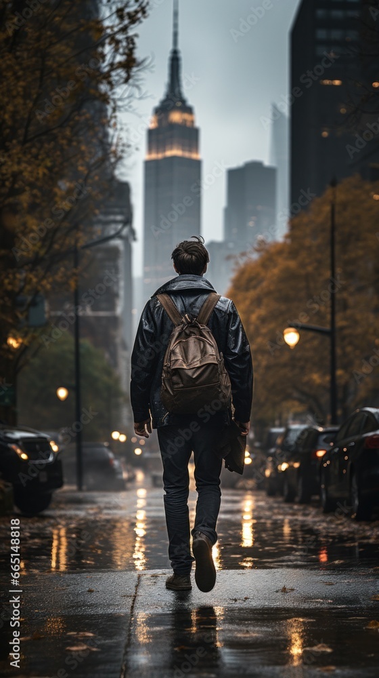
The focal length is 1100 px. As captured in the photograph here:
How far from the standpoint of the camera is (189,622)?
214 inches

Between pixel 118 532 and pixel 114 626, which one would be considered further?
pixel 118 532

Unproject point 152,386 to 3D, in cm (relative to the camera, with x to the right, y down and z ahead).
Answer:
(-23, 29, 685)

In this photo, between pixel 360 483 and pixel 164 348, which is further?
pixel 360 483

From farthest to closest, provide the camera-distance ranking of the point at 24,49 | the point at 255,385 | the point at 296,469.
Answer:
the point at 255,385, the point at 296,469, the point at 24,49

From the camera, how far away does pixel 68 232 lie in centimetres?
2412

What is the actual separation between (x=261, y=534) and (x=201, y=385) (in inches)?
211

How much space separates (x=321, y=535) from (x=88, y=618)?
241 inches

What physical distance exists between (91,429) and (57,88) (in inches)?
1785

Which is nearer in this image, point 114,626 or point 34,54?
point 114,626

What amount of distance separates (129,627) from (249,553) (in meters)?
4.01

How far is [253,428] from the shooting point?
208ft

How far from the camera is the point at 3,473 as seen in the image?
1562 centimetres

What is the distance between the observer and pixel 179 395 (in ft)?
21.2

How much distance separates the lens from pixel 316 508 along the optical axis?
1858cm

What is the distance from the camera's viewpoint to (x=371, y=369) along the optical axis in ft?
136

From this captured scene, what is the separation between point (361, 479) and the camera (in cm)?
1305

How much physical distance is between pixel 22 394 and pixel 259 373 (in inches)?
628

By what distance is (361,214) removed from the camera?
145 ft

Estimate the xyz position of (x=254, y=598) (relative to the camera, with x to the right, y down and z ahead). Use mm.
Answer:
(368, 1475, 6258)

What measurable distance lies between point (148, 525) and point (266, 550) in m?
3.66

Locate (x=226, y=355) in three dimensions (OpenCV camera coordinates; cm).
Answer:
(23, 10, 681)

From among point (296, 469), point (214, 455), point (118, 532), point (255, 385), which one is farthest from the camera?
point (255, 385)
